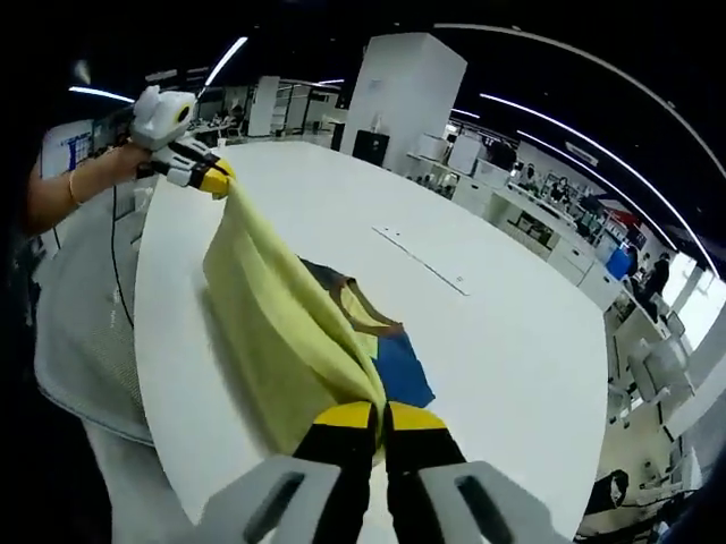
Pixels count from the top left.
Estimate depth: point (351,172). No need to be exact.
I'd say 40 in.
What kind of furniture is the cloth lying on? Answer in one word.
Table
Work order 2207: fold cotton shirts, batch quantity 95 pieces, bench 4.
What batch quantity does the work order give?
95 pieces
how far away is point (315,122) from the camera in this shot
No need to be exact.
I'd estimate 188 in.
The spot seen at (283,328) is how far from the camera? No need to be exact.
Depth: 5 in.
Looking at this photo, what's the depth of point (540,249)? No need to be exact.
135 in from the camera.
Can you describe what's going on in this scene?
Two grippers with yellow tips are holding a yellow piece of fabric stretched above a large white surface, and one of them is held by a person's arm on the left. The room around it has a white pillar, cluttered worktops along the right and bright strip lights on a dark ceiling. A few people can be seen in the background.
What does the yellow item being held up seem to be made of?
It seems to be made of soft fabric.
